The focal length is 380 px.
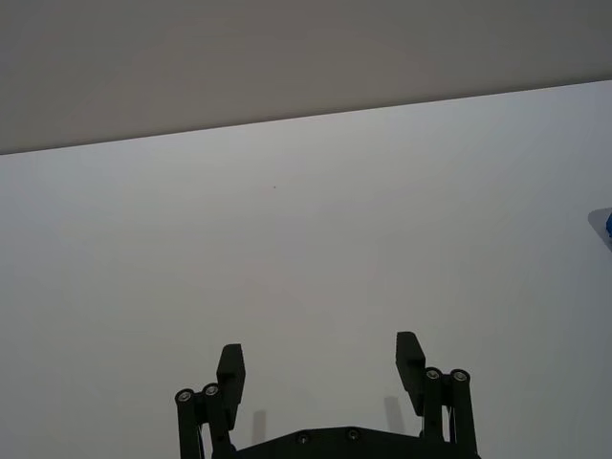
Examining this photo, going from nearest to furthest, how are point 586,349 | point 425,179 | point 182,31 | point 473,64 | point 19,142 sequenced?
point 586,349 → point 425,179 → point 182,31 → point 473,64 → point 19,142

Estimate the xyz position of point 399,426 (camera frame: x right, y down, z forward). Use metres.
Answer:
(0.053, 0.118, 0.217)

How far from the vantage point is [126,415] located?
24.2cm

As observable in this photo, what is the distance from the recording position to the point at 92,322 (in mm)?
292

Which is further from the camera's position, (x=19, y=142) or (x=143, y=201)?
(x=19, y=142)

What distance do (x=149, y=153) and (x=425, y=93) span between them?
338 millimetres

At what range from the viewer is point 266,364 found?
0.254 meters

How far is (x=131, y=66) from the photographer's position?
42.6 cm

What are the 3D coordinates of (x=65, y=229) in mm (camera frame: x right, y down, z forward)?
(-236, 5, 363)

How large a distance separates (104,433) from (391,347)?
0.192m

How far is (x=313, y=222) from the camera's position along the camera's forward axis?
33.8 cm

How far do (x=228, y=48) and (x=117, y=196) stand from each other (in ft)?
0.662

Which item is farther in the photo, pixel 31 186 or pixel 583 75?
pixel 583 75

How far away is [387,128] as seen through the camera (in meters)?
0.423

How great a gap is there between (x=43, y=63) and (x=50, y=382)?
34.8 cm

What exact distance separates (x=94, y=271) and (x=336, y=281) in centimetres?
21.1

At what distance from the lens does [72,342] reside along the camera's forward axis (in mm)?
281

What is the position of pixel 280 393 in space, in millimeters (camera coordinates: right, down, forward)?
(-17, 108, 240)

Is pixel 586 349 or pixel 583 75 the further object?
pixel 583 75

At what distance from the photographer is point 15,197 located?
1.313 ft

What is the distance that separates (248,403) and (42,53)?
42.9 centimetres

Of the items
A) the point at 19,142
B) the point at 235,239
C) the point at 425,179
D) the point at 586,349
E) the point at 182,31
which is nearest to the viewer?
the point at 586,349

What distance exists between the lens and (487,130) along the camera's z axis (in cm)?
40.2
